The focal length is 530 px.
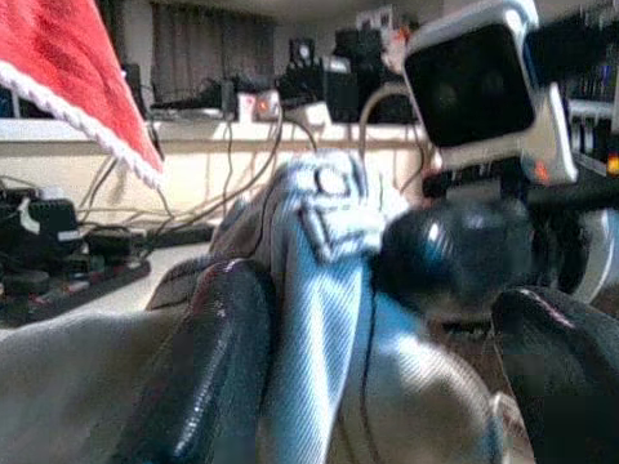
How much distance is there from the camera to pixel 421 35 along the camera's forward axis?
0.605 ft

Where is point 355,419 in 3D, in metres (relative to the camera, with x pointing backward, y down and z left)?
(-0.103, 0.037, -0.009)

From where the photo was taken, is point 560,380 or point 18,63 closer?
point 560,380

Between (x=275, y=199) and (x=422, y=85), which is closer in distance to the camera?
(x=275, y=199)

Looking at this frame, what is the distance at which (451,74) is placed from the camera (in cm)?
18.0

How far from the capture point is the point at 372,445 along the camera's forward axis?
0.104 metres

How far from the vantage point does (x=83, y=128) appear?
0.288 m

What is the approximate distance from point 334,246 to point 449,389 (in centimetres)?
3.6

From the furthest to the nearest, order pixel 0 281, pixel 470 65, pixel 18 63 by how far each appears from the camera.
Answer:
pixel 0 281 → pixel 18 63 → pixel 470 65

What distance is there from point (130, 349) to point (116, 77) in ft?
0.775

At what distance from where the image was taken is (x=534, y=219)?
158mm

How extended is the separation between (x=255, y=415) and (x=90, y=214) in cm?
83.4

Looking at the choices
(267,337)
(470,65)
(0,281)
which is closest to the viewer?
(267,337)

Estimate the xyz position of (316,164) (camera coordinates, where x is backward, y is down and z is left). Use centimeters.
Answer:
(-11.1, -1.4, -0.2)

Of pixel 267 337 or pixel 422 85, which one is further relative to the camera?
pixel 422 85

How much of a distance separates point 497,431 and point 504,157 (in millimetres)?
96

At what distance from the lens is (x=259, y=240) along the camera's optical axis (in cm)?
10.9

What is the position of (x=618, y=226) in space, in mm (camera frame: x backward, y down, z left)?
(-180, -2, -110)

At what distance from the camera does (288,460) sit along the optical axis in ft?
0.288

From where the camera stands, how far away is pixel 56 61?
28.2 cm

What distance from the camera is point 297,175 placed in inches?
4.22

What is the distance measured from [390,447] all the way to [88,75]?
0.868ft

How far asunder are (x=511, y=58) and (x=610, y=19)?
31mm
